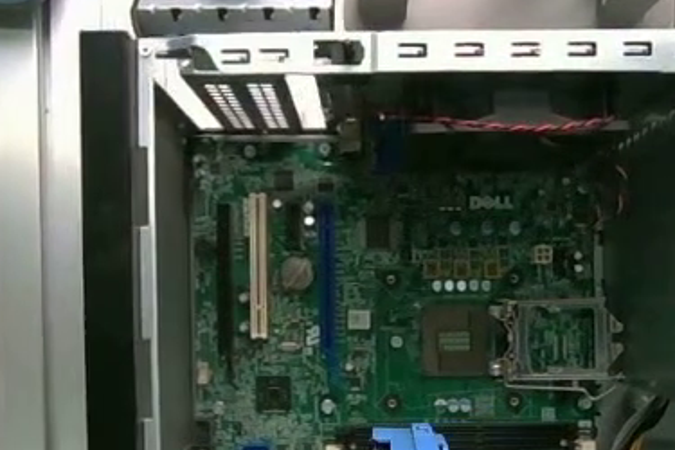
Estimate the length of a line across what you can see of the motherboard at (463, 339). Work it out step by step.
Physical span ≈ 24.3 cm
Opposite edges: (196, 338), (608, 341)
Apparent span = √((608 - 196)² + (341 - 338)²) = 412 px
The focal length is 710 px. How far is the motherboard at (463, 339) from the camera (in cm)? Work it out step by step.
Depth = focal length · physical span / apparent span = 710 · 24.3 / 412 = 41.9 cm
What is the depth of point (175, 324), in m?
0.385
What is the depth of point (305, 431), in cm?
43.1
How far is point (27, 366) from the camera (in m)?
0.444
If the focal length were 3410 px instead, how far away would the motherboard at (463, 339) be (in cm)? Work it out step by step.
Depth = focal length · physical span / apparent span = 3410 · 24.3 / 412 = 201.1 cm
